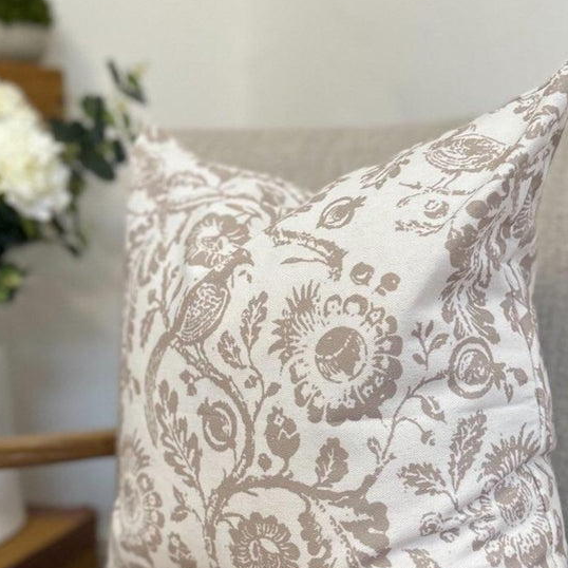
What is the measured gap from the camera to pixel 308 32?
1431 millimetres

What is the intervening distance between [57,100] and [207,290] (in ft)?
2.71

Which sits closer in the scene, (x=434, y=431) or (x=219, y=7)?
(x=434, y=431)

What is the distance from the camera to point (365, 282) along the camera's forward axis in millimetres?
549

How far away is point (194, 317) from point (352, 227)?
14 cm

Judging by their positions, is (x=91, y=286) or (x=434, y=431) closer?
(x=434, y=431)

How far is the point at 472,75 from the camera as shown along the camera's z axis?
3.71 feet

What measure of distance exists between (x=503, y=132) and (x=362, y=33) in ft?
2.65

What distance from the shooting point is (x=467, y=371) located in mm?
548

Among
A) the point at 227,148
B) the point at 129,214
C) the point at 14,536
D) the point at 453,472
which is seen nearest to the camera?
the point at 453,472

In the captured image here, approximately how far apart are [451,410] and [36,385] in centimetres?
104

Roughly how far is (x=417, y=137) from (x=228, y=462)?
426mm

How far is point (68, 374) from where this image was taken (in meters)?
1.45

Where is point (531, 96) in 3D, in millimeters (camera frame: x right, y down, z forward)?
(169, -128, 573)

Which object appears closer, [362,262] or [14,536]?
[362,262]

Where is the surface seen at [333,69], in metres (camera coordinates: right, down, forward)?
(0.08, -0.35, 1.39)

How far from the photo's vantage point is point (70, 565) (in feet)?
3.97

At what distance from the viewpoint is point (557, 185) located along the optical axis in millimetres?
755

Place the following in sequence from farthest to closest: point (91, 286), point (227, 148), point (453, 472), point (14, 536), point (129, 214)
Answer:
point (91, 286), point (14, 536), point (227, 148), point (129, 214), point (453, 472)

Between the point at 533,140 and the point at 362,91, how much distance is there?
81 cm

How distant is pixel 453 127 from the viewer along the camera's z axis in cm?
85

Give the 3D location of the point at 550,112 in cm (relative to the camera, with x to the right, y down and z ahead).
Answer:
(18, -11, 56)

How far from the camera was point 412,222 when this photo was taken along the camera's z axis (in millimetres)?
552
